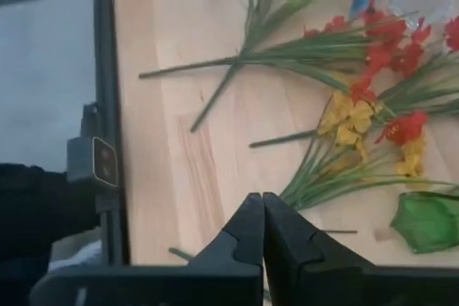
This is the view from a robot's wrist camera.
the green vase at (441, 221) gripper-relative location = right: 182 millimeters, down: 89 millimeters and forward: 133 millimeters
